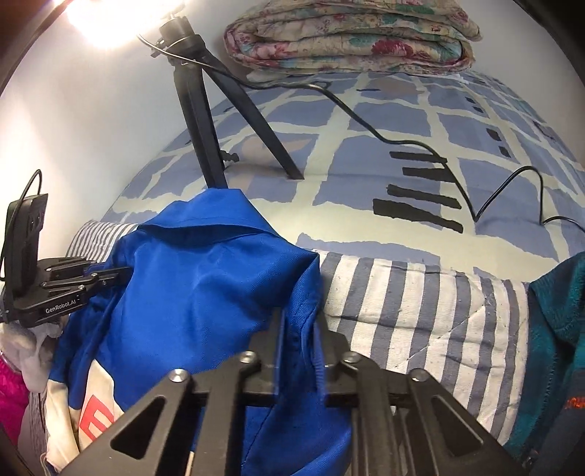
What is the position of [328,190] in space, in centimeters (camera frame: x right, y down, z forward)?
(3.1, -5.9, 19.9)

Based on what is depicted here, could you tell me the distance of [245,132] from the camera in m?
0.327

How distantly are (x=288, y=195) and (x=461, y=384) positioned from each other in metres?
0.203

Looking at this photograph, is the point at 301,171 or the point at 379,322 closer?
the point at 379,322

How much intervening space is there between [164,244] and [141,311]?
0.060 metres

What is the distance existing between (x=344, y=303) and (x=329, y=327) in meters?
0.017

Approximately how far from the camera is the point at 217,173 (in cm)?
16.7

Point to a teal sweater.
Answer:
(556, 348)

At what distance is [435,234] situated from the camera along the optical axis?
0.502 ft

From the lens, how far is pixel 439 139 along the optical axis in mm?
213

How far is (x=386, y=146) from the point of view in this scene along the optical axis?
220 mm

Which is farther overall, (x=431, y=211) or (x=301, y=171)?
(x=301, y=171)

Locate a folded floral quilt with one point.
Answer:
[351, 37]

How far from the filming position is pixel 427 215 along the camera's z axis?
0.162 metres

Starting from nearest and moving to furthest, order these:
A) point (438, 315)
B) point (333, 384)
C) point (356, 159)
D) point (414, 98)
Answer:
point (333, 384), point (438, 315), point (356, 159), point (414, 98)

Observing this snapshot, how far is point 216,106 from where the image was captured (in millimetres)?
522

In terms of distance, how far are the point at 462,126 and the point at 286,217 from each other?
0.994 ft

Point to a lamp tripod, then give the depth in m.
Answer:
(205, 121), 0.143 m

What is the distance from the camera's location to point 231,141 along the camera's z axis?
31.8 cm

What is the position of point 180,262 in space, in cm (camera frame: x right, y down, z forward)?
(-8.3, 0.6, 15.0)
